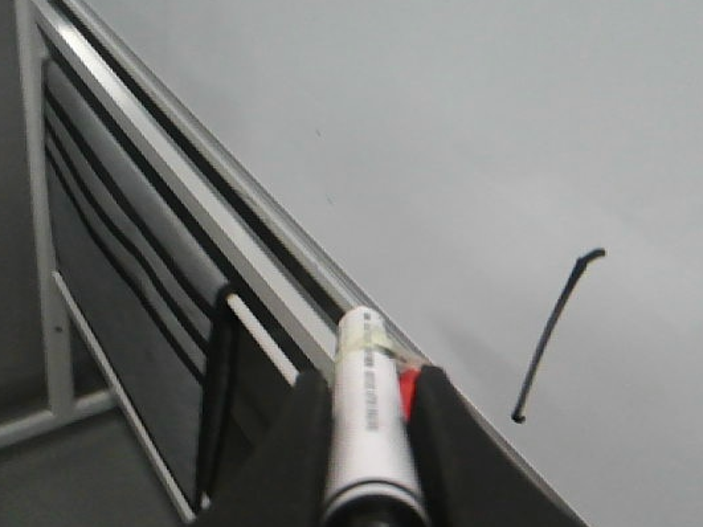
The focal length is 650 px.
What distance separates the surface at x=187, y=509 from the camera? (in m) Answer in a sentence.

It's roughly 0.667 m from the lens.

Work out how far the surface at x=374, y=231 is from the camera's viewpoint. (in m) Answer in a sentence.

The camera is 0.336 m from the surface at x=374, y=231.

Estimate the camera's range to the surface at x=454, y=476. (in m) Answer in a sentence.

It's roughly 0.080 m from the lens.

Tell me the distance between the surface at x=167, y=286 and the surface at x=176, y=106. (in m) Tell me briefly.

Approximately 0.164 m.

